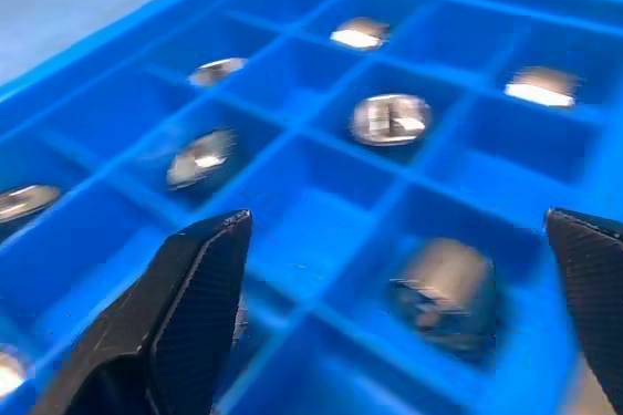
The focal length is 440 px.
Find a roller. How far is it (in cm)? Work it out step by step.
Position in the image: (443, 280)
Edge pixels: (406, 264), (495, 323)
Size in pixels = √((495 - 406)² + (323 - 264)²) = 107 px
Real size ≈ 3.4 cm
Distance = focal length × real size / size in pixels = 440 × 3.4 / 107 = 14.0 cm
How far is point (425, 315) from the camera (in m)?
0.144
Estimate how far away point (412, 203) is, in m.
0.168
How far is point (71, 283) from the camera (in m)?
0.182
